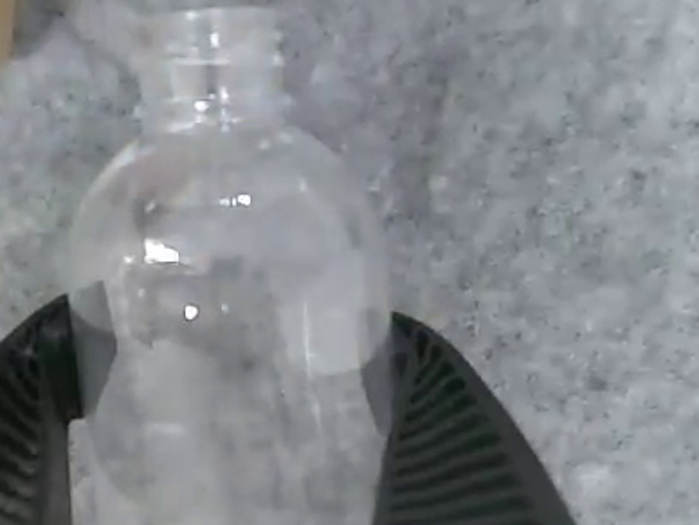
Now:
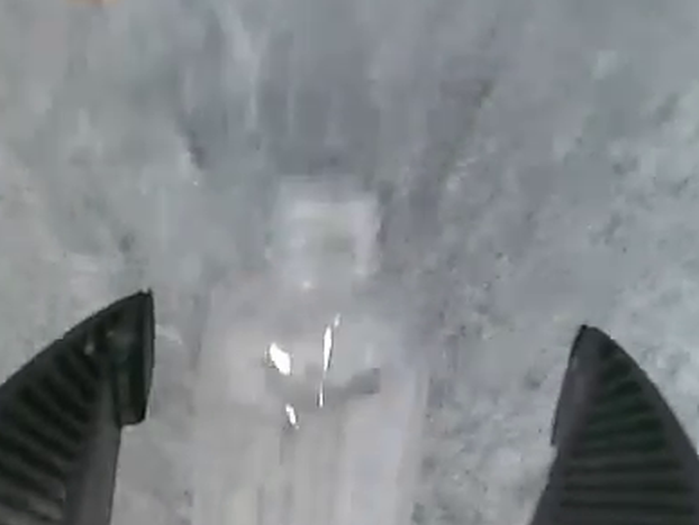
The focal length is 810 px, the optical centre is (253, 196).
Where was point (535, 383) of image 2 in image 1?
[602, 384]
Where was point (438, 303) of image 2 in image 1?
[463, 318]
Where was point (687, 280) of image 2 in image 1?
out of view
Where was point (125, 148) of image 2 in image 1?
[61, 229]
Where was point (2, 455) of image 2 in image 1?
on the gripper
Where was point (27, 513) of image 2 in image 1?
on the gripper
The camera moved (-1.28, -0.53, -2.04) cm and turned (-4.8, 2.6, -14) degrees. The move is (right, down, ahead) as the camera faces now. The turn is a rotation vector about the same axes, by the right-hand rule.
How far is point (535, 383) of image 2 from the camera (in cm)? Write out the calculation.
Same point in image 1: (602, 384)
Lens distortion: small
Corrected for the turn = (602, 384) rotated by (4.8, -2.6, 14) degrees = (508, 383)
Shift in x = 508 - 535 = -27 px
Pixels from centre = 508 - 253 = 255 px
Depth = (focal length × move right - pixels from centre × move ahead) / shift = (810 × (-1.28) - 255 × (-2.04)) / (-27) = (-1036.8 - (-520.2)) / (-27) = -516.6 / (-27) = 19.1 cm
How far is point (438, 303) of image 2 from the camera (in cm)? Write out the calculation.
Same point in image 1: (463, 318)
Lens distortion: small
Corrected for the turn = (463, 318) rotated by (4.8, -2.6, 14) degrees = (396, 291)
Shift in x = 396 - 438 = -42 px
Pixels from centre = 396 - 253 = 143 px
Depth = (focal length × move right - pixels from centre × move ahead) / shift = (810 × (-1.28) - 143 × (-2.04)) / (-42) = (-1036.8 - (-291.72)) / (-42) = -745.08 / (-42) = 17.7 cm
